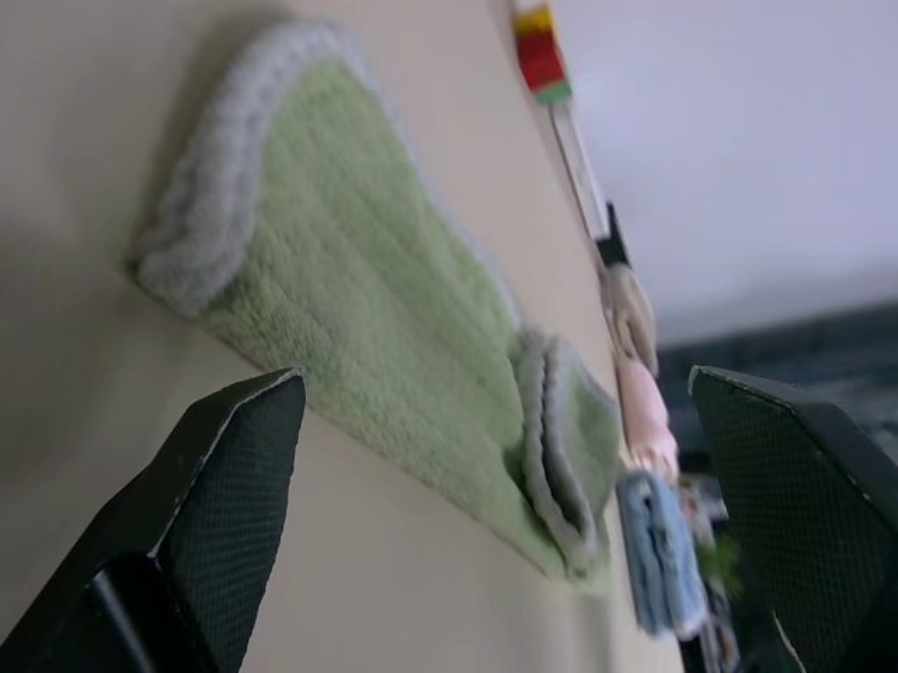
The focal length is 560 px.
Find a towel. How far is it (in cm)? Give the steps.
Pixel: (665, 581)
Edge pixels: (644, 472), (676, 635)
Size in pixels = √((676 - 644)² + (635 - 472)²) = 166 px
True size ≈ 14.8 cm
Depth = focal length · true size / size in pixels = 560 · 14.8 / 166 = 49.9 cm
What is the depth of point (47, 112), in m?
0.08
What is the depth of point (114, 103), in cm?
9.3
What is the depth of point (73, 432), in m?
0.08
